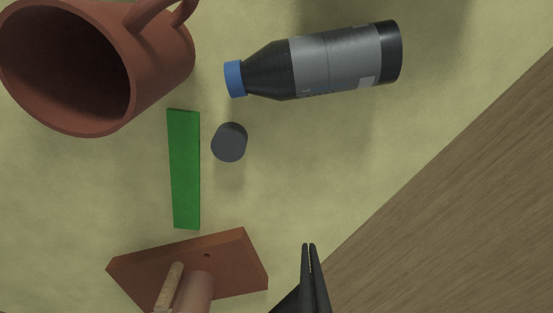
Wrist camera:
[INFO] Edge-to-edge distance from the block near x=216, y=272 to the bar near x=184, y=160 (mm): 14
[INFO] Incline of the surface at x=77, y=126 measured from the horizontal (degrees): 90
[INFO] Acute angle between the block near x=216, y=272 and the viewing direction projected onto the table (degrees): 72
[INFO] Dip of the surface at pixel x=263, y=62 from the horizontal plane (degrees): 41
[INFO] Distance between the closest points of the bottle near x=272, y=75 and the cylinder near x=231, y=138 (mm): 32
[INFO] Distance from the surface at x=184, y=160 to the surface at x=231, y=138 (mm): 68
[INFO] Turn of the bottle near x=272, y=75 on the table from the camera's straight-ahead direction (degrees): 80
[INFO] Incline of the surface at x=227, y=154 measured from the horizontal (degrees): 0
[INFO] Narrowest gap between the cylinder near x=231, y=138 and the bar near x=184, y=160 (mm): 16
